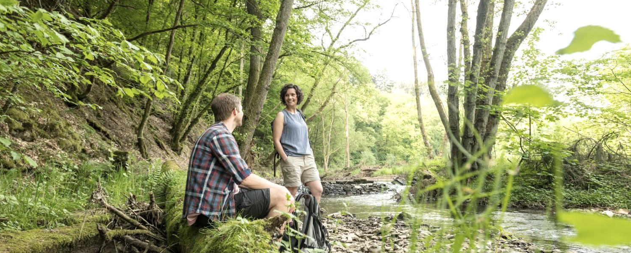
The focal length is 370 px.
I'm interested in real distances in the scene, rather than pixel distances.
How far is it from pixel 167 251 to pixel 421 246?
2.35m

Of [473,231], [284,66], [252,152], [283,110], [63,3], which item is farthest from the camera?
[284,66]

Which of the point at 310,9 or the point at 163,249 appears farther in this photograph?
the point at 310,9

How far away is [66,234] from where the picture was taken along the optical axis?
2858 millimetres

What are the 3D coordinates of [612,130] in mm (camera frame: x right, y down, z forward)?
(8812, 107, 10638)

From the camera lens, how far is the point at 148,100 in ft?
30.2

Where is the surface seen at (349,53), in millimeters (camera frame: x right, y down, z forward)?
(1465, -3140, 15771)

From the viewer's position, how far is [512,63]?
10.1 metres

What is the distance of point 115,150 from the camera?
7498 millimetres

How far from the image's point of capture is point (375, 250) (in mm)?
3900

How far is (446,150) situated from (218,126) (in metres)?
2.38

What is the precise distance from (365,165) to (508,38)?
21.5m

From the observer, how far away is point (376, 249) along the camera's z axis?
391 cm

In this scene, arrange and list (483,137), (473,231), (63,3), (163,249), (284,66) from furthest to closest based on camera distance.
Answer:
1. (284,66)
2. (483,137)
3. (63,3)
4. (163,249)
5. (473,231)

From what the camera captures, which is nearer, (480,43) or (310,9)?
(480,43)

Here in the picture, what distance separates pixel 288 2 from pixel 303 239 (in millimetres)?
4741

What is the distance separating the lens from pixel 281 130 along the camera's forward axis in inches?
182

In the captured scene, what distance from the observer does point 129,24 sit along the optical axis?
354 inches

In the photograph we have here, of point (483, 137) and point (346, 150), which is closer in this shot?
point (483, 137)

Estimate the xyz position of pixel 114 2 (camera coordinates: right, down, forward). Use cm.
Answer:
(-362, -223, 669)

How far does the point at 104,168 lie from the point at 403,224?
502 cm

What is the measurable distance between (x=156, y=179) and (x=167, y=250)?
221 cm

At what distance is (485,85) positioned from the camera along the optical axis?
27.3 feet
